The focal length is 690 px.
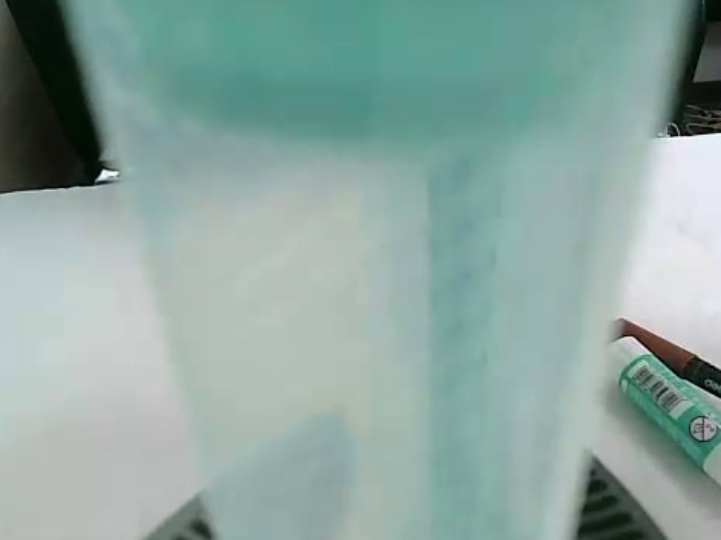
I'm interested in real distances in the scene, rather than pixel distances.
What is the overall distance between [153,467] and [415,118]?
156mm

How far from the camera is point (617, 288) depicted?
12.12 inches

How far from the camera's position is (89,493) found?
8.97 inches

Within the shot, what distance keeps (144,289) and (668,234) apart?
24.6 centimetres

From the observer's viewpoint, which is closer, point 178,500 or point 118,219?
point 178,500

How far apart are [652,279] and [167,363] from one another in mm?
214

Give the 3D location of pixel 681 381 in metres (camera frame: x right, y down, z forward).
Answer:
(0.118, 0.041, 0.255)

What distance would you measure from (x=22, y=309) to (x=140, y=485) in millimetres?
107

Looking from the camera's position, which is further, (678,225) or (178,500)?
(678,225)

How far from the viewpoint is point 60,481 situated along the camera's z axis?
0.232m

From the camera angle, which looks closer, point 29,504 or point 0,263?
point 29,504

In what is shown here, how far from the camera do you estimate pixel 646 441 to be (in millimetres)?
245

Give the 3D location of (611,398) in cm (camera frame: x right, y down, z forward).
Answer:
(9.4, 4.8, 26.0)

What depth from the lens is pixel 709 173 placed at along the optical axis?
0.377 meters

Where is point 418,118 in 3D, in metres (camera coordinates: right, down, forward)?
(0.012, -0.031, 0.144)

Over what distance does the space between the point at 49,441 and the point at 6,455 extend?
0.55 inches

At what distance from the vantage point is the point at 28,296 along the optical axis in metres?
0.297

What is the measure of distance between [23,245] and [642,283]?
28.1 cm

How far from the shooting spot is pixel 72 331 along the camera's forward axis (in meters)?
0.282

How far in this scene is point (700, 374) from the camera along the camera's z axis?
0.261 m

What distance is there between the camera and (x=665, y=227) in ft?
1.122
